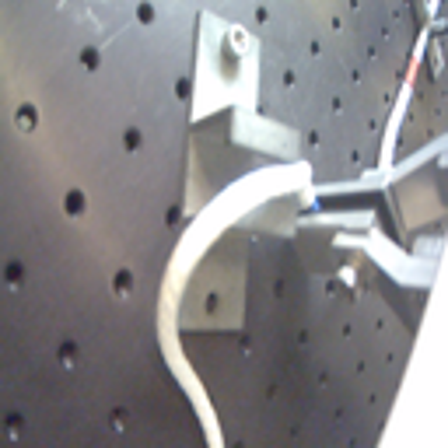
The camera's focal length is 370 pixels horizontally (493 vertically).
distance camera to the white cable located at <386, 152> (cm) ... 19
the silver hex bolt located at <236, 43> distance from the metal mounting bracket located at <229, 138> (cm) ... 4
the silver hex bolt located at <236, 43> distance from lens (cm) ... 13
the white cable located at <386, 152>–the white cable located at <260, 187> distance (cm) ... 13
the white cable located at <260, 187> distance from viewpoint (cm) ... 10
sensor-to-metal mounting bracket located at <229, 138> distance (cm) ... 10
